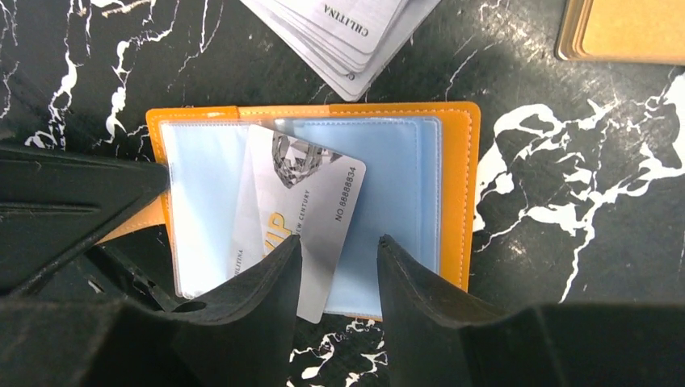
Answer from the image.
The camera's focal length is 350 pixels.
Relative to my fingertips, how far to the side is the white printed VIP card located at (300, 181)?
0.016 m to the left
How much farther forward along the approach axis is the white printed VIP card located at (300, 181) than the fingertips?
about 0.022 m
